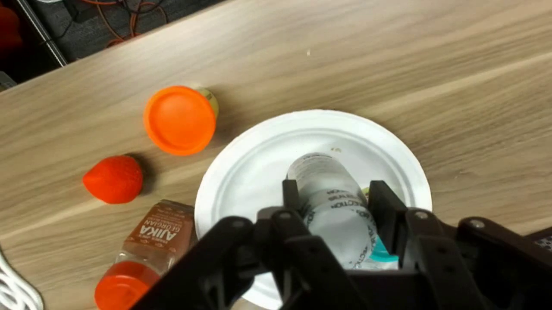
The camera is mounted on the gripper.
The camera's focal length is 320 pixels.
is the orange-capped tub at (x=180, y=120) behind the spot at (x=220, y=153) depth-wise
Reply YES or NO.

NO

Say which is nearer to the lens: the spot at (x=97, y=249) or the orange plushie at (x=113, y=179).

the orange plushie at (x=113, y=179)

Find the distance between the spot at (x=74, y=66) and the camera. Say it as you would aloud.

twenty-seven centimetres

depth from camera for the spot at (x=170, y=252)
Say it as you would aloud.

twenty-five centimetres

How much distance separates the camera from the spot at (x=163, y=53)? Say it as you would aloud.

twenty-seven centimetres

What's the z-distance of the spot at (x=384, y=66) from the camera? Say it as you would aloud.

twenty-six centimetres

Find the depth of the spot at (x=503, y=243). Say it as you would aloud.

eleven centimetres

How far is the orange plushie at (x=113, y=179) from the orange-capped tub at (x=180, y=120)? Say it as you would aloud.

nine centimetres

